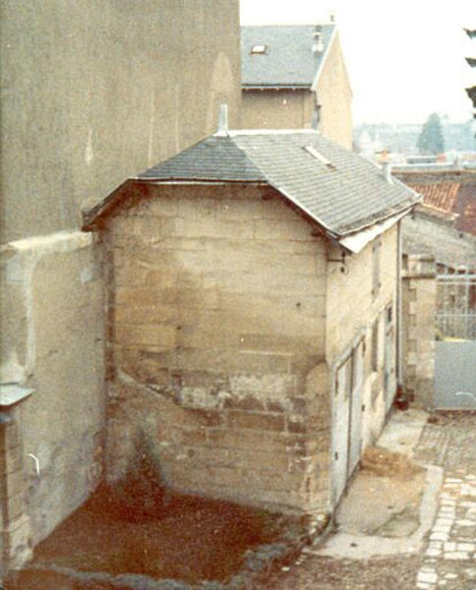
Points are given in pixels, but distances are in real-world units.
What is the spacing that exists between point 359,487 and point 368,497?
399 millimetres

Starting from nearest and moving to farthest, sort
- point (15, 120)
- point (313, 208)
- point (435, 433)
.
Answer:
point (15, 120) < point (313, 208) < point (435, 433)

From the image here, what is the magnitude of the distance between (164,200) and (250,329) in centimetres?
213

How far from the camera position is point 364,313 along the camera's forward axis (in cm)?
1497

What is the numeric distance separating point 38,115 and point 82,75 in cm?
133

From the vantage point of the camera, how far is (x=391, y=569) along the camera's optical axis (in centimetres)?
1127

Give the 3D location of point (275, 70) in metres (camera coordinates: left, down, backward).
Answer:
(-1.33, -7.88, -31.05)

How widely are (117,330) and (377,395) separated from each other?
248 inches

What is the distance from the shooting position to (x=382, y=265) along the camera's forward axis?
17047 millimetres

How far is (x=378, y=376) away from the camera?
55.2ft

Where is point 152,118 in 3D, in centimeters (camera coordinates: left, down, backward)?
(133, -276, -1381)

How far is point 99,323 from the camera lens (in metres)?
12.4

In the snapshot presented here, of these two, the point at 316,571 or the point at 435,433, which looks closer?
the point at 316,571

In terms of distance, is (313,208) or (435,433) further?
(435,433)

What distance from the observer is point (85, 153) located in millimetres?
11625

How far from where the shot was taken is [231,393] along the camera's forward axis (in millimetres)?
12180

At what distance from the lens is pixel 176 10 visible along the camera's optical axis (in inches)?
585

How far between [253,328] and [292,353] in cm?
63

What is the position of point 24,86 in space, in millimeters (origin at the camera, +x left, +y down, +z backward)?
(2424, -2369, -10031)

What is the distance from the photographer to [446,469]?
15.5 m

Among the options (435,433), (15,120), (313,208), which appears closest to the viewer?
(15,120)

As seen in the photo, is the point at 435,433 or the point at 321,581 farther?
the point at 435,433

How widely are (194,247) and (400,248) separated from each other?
27.4ft
